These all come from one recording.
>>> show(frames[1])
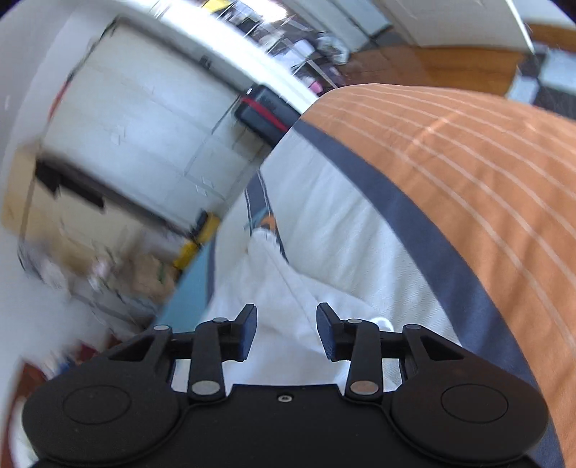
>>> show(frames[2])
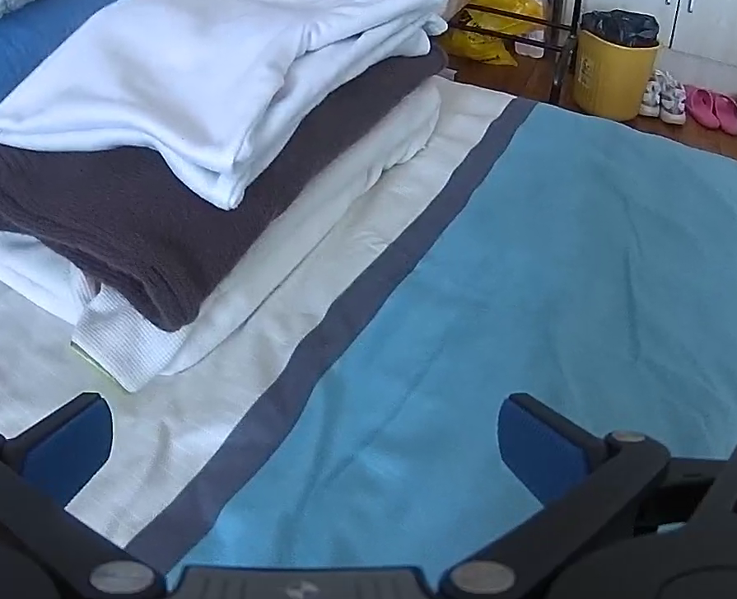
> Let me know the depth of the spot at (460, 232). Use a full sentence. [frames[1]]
The spot at (460, 232) lies at roughly 16.7 cm from the camera.
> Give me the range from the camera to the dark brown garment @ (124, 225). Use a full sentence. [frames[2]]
The dark brown garment @ (124, 225) sits 30.9 cm from the camera.
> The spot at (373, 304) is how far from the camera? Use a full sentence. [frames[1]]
The image puts the spot at (373, 304) at a depth of 20.3 cm.
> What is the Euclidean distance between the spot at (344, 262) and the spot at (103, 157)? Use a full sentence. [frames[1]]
The segment joining the spot at (344, 262) and the spot at (103, 157) has a length of 196.2 cm.
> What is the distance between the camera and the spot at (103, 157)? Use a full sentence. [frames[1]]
Along the camera's viewing axis, the spot at (103, 157) is 150.7 cm out.
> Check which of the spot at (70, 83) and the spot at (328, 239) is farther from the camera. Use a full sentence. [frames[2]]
As for the spot at (70, 83) and the spot at (328, 239), the farther away is the spot at (328, 239).
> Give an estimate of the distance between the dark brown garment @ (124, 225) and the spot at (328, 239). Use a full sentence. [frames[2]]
The direct distance between the dark brown garment @ (124, 225) and the spot at (328, 239) works out to 19.8 cm.
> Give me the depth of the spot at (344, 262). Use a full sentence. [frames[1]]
From the lens, the spot at (344, 262) is about 25.5 cm away.
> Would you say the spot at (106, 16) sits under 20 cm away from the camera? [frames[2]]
no
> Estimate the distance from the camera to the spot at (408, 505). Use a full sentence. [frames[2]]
The camera sees the spot at (408, 505) at a depth of 33.0 cm.
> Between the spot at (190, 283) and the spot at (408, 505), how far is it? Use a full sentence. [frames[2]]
Taking depth into account, the spot at (408, 505) and the spot at (190, 283) are 17.1 cm apart.
